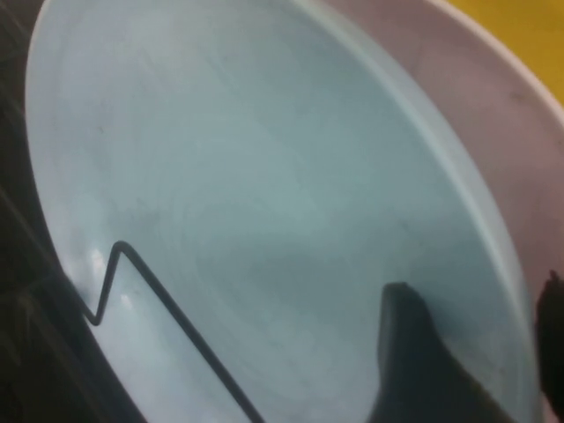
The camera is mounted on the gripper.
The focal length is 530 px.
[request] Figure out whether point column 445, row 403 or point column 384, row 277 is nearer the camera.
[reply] point column 445, row 403
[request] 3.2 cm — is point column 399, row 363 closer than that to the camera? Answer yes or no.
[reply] no
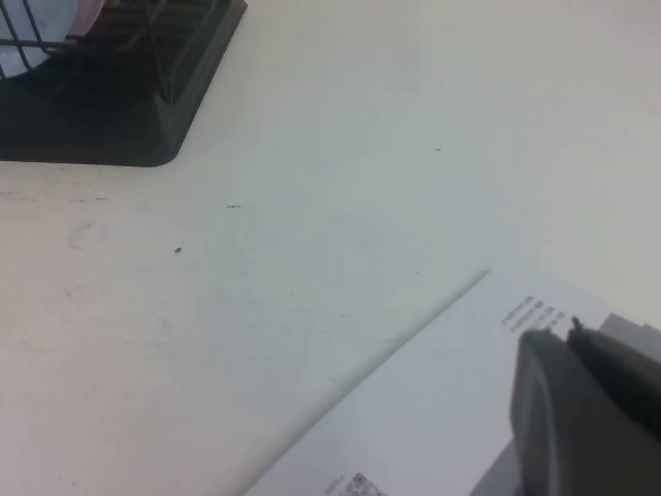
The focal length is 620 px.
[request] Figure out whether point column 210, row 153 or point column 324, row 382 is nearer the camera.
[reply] point column 324, row 382
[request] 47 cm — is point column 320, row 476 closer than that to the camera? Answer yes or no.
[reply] yes
